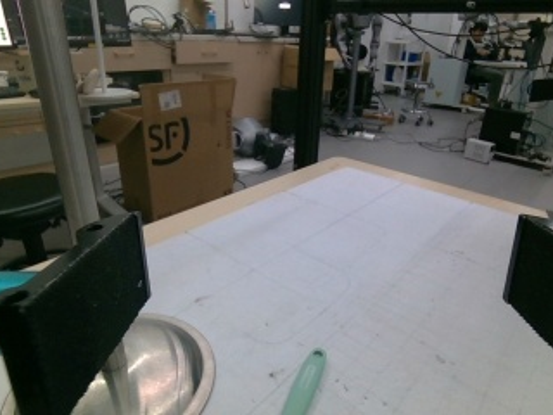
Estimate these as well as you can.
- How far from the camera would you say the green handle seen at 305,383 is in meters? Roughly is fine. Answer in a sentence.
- The green handle seen at 305,383 lies at roughly 0.29 m from the camera.
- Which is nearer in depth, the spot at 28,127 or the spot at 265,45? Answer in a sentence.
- Checking the spot at 28,127 against the spot at 265,45, the one with less depth is the spot at 28,127.
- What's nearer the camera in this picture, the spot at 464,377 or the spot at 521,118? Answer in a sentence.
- Of the spot at 521,118 and the spot at 464,377, the one nearer the lens is the spot at 464,377.
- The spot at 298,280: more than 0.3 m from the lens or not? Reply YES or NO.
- YES.
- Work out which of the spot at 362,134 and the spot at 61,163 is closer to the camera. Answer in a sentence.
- Checking the spot at 362,134 against the spot at 61,163, the one with less depth is the spot at 61,163.
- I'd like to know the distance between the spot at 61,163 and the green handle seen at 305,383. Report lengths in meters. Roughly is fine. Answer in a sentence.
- Between the spot at 61,163 and the green handle seen at 305,383, the distance is 0.23 m.
